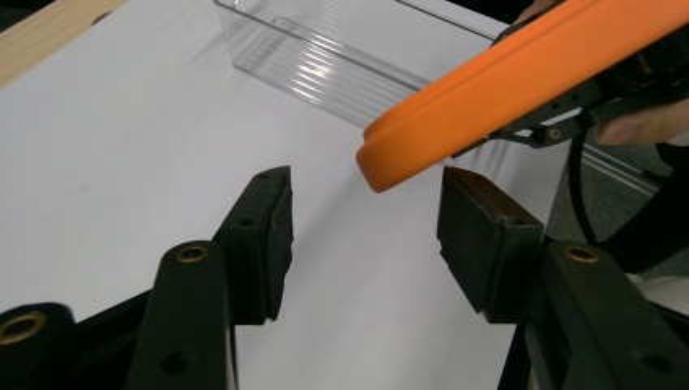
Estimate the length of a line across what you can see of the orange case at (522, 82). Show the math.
True size ≈ 1.5 cm
Opposite edges: (501, 43), (536, 107)
Size in the image = √((536 - 501)² + (107 - 43)²) = 73 px
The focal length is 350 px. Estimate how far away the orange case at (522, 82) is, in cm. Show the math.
Distance from the camera = focal length × true size / size in the image = 350 × 1.5 / 73 = 7.2 cm
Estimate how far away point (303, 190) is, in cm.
30.9
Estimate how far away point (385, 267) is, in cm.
28.3
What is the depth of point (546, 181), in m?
0.34
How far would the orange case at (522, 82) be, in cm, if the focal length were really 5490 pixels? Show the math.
Distance from the camera = focal length × true size / size in the image = 5490 × 1.5 / 73 = 112.8 cm
